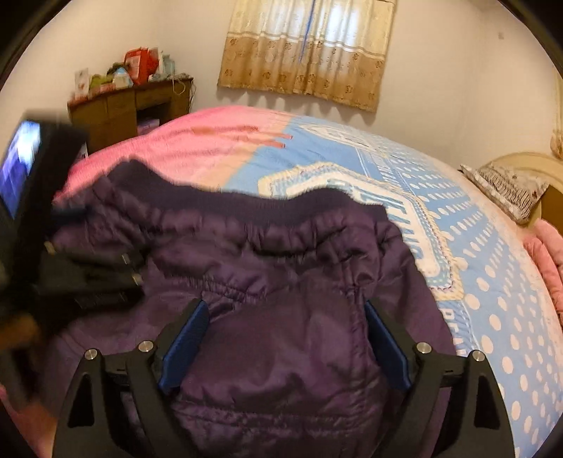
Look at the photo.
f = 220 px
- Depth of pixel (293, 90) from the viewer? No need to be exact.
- 153 cm
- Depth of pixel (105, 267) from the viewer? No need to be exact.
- 9 cm
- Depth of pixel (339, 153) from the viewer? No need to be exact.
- 55 cm
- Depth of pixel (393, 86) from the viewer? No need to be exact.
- 136 cm
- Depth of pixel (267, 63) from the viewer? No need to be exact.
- 139 cm
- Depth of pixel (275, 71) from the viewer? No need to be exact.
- 143 cm
